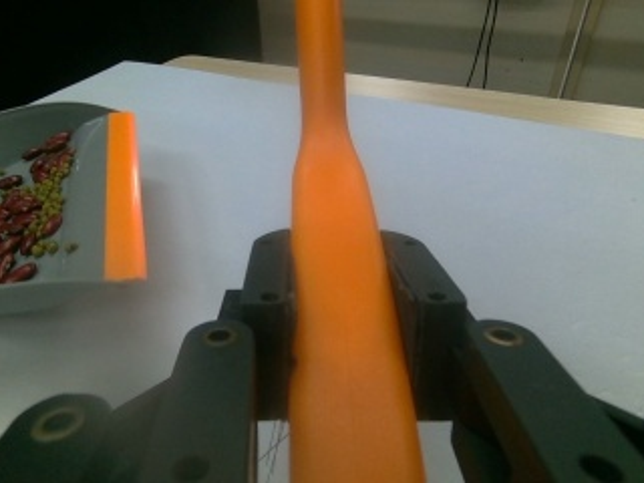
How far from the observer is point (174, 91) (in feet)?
1.514

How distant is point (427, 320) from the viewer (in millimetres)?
77

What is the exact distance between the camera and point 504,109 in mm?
416

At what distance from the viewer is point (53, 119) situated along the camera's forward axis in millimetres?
321

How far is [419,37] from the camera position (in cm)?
135.7

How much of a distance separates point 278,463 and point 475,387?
0.115 meters

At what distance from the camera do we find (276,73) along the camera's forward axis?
0.536 m

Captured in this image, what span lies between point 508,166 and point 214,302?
0.215 meters

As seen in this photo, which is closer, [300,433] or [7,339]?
[300,433]

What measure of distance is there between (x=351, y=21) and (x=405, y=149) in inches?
49.98

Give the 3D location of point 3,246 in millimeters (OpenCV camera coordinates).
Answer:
(-194, 3, 253)

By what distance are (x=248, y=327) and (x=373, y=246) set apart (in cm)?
3.9

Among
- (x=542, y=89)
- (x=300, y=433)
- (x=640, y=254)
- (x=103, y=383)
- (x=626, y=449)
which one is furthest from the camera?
(x=542, y=89)

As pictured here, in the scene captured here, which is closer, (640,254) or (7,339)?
(7,339)

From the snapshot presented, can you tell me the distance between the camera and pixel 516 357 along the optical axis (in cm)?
6.7

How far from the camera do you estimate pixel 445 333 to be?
0.256ft

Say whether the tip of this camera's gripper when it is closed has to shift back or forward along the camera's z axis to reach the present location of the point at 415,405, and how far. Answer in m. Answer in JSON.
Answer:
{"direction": "back", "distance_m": 0.031}

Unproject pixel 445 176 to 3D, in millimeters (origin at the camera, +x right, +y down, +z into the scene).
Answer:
(83, -44, 300)

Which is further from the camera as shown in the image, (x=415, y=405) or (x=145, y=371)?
(x=145, y=371)

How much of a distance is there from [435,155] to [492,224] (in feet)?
0.274

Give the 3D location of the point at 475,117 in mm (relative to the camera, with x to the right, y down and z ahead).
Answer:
(124, -101, 362)

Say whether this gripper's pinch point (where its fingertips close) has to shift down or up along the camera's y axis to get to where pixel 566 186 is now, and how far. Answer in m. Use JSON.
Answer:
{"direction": "up", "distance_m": 0.041}

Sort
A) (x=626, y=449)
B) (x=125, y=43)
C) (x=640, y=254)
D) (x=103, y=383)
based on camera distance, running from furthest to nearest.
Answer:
(x=125, y=43) > (x=640, y=254) > (x=103, y=383) > (x=626, y=449)

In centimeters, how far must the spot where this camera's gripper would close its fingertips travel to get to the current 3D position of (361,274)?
2.0

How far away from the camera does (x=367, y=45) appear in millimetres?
1447

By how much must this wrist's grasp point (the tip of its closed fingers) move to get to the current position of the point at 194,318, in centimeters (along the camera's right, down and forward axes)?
(-6.6, 3.2, 10.2)

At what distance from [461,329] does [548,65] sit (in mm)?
1432
